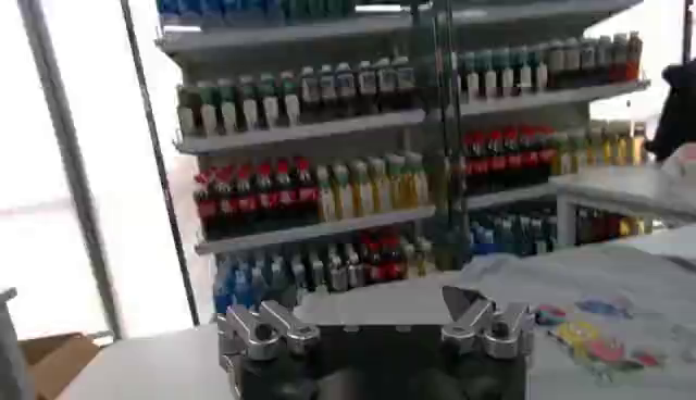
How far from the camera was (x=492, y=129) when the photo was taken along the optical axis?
1.55m

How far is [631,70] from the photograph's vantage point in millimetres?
1476

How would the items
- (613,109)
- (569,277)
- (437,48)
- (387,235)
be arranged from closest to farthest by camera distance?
(569,277)
(437,48)
(387,235)
(613,109)

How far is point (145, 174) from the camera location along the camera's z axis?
181.7 centimetres

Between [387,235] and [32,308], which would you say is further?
[32,308]

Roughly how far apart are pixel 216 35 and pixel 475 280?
3.854 feet

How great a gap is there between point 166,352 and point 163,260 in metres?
1.61

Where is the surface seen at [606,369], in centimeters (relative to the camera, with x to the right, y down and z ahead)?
(25.2, 16.1, 34.9)

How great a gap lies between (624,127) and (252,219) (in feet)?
5.16

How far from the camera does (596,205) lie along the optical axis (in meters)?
1.13

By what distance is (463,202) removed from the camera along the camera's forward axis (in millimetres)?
1266

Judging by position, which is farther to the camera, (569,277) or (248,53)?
(248,53)

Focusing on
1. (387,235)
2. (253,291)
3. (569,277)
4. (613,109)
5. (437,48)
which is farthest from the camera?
(613,109)

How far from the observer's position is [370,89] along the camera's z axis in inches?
52.00

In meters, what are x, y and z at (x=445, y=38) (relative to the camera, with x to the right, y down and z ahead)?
(0.322, -0.555, 1.194)

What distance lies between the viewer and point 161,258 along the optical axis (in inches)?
74.89

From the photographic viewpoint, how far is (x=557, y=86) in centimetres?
145.3

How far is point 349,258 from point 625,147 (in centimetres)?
123.6

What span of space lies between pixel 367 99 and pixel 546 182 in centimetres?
81.8

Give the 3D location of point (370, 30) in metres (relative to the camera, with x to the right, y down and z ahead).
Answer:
(0.078, -0.637, 1.312)

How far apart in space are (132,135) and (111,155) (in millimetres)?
148

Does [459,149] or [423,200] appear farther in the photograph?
[423,200]

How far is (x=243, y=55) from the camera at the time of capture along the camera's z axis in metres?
1.43
